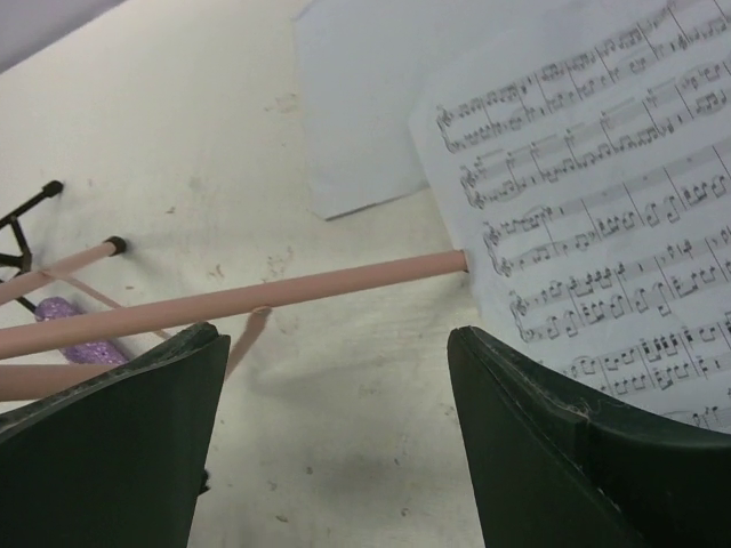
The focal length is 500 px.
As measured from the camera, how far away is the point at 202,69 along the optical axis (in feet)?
1.615

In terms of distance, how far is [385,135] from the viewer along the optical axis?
1.217 ft

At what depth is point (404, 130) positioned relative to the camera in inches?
14.30

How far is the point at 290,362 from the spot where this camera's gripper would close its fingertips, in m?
0.247

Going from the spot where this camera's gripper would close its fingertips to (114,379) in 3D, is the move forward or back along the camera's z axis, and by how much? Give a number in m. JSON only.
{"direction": "back", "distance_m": 0.056}

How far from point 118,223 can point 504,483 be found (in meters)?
0.523

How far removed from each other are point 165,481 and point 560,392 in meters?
0.081

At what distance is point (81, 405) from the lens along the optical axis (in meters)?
0.080

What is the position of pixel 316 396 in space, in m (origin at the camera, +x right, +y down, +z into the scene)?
(-0.036, 0.091, 0.369)

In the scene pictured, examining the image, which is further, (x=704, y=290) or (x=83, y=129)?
(x=83, y=129)

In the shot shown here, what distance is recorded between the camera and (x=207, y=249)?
1.473ft

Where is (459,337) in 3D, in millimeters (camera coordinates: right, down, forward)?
(27, 18, 142)

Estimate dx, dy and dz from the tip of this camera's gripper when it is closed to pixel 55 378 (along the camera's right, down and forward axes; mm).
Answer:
(-142, 33, 85)

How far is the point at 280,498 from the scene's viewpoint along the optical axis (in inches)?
14.62

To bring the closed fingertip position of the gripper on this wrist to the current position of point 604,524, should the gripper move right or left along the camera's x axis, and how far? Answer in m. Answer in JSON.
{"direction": "right", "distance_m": 0.041}

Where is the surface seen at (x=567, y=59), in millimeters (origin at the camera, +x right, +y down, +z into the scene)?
(126, -134, 314)

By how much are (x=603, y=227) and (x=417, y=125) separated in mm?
145

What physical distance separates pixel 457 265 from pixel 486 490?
19.5 cm

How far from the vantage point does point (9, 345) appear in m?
0.202

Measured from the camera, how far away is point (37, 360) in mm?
552

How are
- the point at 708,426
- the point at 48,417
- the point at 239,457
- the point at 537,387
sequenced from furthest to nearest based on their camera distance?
1. the point at 239,457
2. the point at 708,426
3. the point at 537,387
4. the point at 48,417

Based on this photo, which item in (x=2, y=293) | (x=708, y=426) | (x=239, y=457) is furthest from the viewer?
(x=239, y=457)

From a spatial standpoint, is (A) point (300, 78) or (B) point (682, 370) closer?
(B) point (682, 370)

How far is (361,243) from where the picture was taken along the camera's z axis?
37.0 cm

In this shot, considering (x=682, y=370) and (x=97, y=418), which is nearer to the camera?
(x=97, y=418)

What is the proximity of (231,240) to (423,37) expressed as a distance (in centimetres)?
22.8

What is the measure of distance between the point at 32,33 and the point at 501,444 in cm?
81.5
